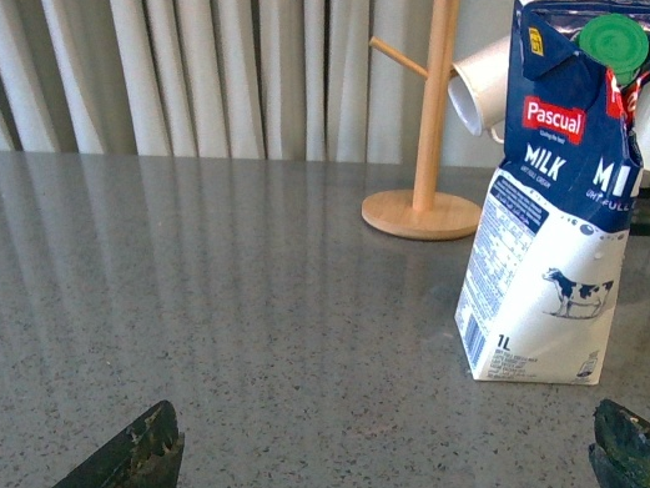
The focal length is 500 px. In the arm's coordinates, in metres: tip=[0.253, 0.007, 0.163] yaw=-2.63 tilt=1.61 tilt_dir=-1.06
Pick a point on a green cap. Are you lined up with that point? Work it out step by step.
Green cap: pixel (613, 43)
Spot straight below the gripper: below the image
Gap right in the image ~ 0.110 m
Gap up in the image ~ 0.162 m
Image right, in the arm's axes = (cos(yaw), sin(yaw)) = (cos(-2.63), sin(-2.63)) = (-0.872, -0.490)
Image up, in the arm's axes = (-sin(yaw), cos(yaw)) = (0.490, -0.872)
Move = gap right * image right + gap up * image up = 0.110 * (-0.872, -0.490) + 0.162 * (0.490, -0.872) = (-0.017, -0.195) m
Goal = tip + move = (0.253, 0.007) + (-0.017, -0.195) = (0.236, -0.188) m
Length of the move = sqrt((-0.017)**2 + (-0.195)**2) = 0.196 m
Lined up (within 0.02 m)? 0.196 >= 0.02, so no
